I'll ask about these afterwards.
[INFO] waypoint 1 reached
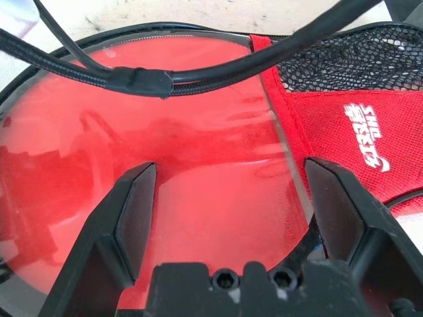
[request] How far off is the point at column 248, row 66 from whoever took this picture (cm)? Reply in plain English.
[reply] The point at column 248, row 66 sits about 9.1cm away.
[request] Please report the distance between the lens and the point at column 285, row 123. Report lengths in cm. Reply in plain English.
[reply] 15.7cm.
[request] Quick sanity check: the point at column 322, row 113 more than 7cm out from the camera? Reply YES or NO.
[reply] YES
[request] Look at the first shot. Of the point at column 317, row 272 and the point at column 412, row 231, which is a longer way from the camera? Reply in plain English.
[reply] the point at column 412, row 231
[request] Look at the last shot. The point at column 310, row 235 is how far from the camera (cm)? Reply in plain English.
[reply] It's roughly 13.0cm from the lens.
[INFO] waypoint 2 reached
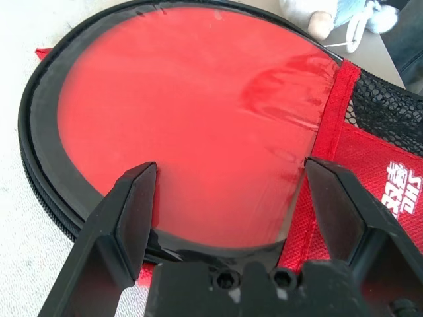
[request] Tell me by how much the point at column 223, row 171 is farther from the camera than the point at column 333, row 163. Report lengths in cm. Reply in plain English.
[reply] About 2.4cm further away.
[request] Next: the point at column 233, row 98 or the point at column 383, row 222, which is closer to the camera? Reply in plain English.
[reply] The point at column 383, row 222 is nearer.
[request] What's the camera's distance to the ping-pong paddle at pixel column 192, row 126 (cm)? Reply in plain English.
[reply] Approximately 14.1cm.
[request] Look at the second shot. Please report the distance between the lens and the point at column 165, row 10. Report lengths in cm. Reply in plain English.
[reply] It's 17.7cm away.
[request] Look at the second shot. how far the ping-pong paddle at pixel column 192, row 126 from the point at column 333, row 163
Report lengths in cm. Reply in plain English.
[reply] Roughly 7.2cm.
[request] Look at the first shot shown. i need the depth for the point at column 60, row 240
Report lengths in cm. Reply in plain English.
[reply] Somewhere near 12.9cm.
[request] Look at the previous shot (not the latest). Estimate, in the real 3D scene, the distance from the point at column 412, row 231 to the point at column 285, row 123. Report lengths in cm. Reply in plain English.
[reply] Around 9.0cm.
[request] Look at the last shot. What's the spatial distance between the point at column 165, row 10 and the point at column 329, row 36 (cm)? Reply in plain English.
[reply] Somewhere around 13.1cm.
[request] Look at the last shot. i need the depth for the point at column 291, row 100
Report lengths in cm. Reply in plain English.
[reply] The camera is 15.4cm from the point at column 291, row 100.
